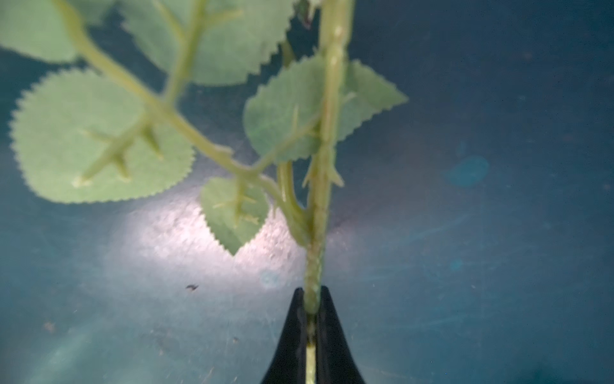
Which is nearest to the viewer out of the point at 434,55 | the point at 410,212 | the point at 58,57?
the point at 58,57

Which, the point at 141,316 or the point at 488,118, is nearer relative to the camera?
the point at 488,118

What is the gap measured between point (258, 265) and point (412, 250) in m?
0.085

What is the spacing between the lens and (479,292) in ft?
0.429

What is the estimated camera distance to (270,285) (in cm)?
12.4

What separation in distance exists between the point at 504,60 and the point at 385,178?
0.064m

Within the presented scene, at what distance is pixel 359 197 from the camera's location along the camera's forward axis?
0.107 meters

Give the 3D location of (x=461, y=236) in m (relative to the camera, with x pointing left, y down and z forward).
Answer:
(-0.084, 0.026, 0.116)

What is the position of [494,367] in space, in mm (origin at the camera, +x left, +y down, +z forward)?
(-137, 124, 156)

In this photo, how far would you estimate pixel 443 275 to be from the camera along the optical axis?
12.5 centimetres

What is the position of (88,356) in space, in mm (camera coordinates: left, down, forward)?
(141, 104, 139)

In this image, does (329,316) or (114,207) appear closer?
(329,316)

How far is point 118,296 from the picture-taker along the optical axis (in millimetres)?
123

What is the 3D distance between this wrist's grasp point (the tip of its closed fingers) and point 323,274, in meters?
0.029

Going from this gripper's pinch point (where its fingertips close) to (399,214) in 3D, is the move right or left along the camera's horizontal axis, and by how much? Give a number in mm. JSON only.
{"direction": "right", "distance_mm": 47}

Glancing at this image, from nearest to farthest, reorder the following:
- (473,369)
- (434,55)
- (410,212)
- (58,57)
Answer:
(58,57), (434,55), (410,212), (473,369)

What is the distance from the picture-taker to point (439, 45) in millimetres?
85

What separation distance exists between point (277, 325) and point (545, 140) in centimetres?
16.8

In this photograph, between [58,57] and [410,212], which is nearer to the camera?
[58,57]

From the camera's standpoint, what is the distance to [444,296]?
13.1cm

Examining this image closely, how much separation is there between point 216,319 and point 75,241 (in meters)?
0.083

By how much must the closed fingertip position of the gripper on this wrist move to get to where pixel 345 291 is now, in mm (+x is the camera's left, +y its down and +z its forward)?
(-22, 8, 32)

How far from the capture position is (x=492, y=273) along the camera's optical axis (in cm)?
12.6

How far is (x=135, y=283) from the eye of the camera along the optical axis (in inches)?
4.75

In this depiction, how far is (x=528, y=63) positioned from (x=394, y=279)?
11.2 cm

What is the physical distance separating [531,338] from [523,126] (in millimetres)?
143

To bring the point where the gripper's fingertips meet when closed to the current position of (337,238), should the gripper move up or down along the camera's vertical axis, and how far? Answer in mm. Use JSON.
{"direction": "up", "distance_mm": 24}
